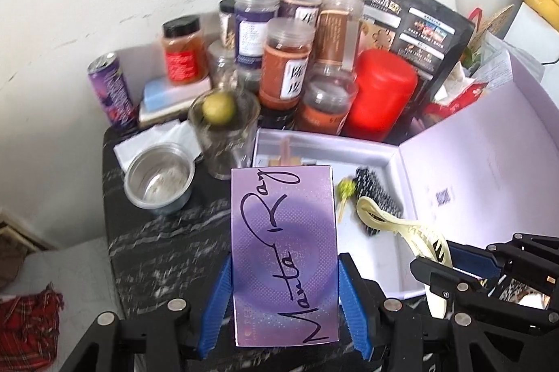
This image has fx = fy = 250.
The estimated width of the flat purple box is 1.9 inches.
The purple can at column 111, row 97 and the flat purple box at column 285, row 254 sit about 15.5 inches from each other.
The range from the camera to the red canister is 13.0 inches.
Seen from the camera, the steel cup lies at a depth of 13.5 inches.
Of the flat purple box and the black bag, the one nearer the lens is the flat purple box.
